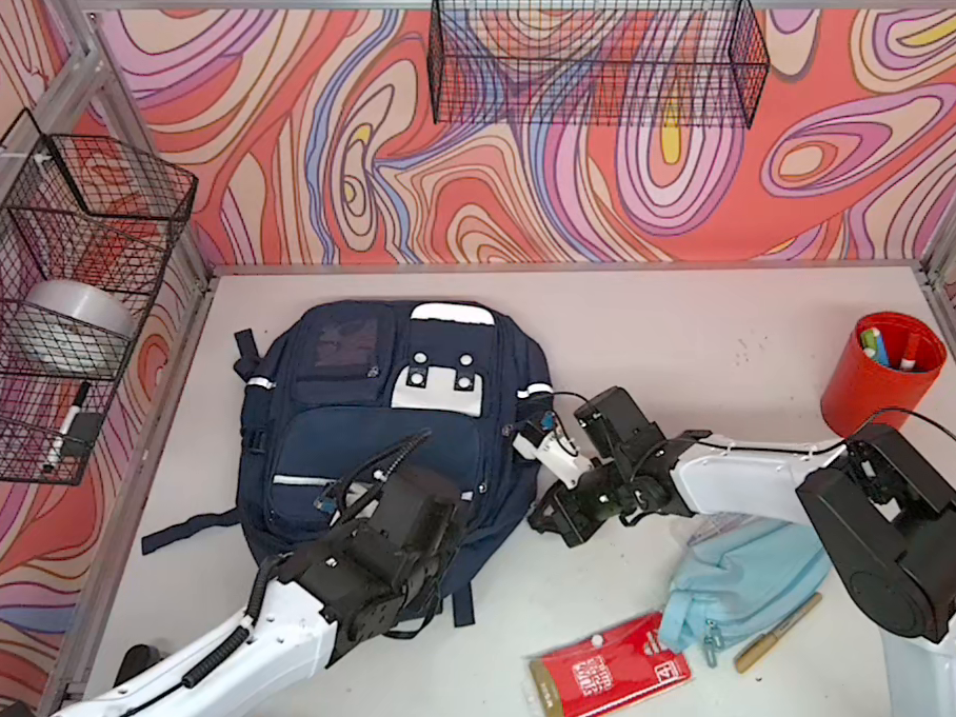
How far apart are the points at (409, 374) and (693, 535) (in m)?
0.40
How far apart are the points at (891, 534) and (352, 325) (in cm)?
73.6
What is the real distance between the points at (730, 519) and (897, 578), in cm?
43.2
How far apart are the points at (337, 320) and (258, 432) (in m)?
0.19
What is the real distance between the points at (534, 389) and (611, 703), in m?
0.39
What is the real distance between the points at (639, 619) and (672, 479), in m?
0.23
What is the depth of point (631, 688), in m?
0.83
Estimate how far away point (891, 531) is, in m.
0.53
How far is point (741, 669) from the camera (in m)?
0.84
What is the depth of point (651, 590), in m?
0.90
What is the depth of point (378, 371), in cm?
98.1
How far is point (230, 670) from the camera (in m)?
0.50
